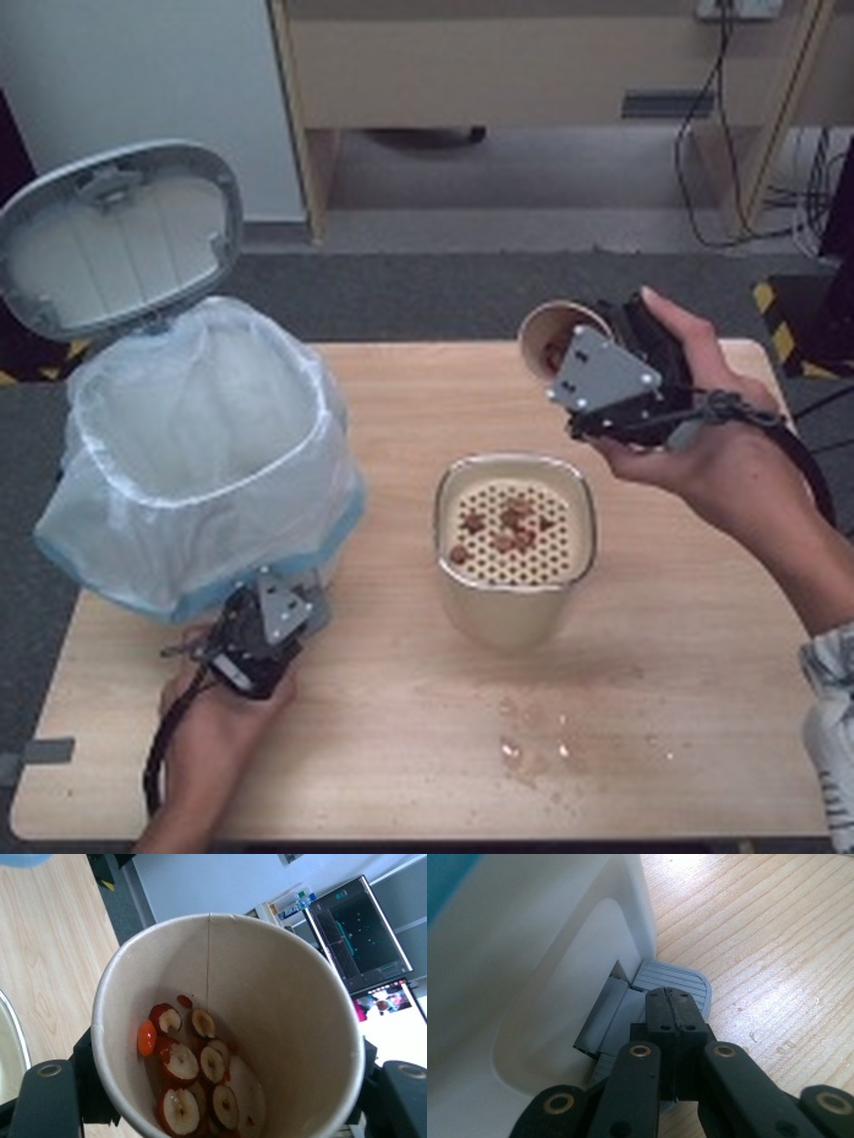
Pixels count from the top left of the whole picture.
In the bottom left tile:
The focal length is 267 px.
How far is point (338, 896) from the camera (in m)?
1.576
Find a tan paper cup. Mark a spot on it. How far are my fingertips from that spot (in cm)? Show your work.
Where the fingertips would meet: pixel (210, 1016), depth ~ 11.2 cm
Tan paper cup: pixel (230, 1032), depth ~ 13.9 cm
Forward = object depth - fingertip depth = 13.9 - 11.2 = 2.7 cm
Right of the fingertips ~ 1.3 cm
Down from the fingertips ~ 1.0 cm
Total distance = sqrt(forward**2 + right**2 + down**2) = sqrt(2.7**2 + 1.3**2 + 1.0**2) = 3.2 cm
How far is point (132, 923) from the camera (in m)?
1.641
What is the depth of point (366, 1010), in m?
1.518
